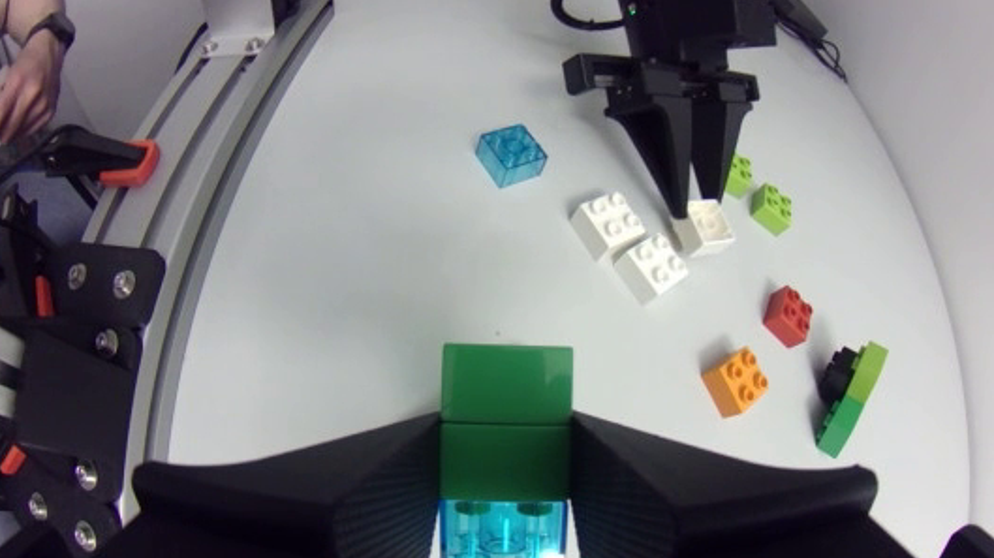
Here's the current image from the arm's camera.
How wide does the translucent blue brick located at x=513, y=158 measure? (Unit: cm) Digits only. 3.6
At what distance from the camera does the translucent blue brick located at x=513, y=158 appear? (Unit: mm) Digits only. 243
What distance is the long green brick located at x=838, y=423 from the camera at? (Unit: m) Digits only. 0.224
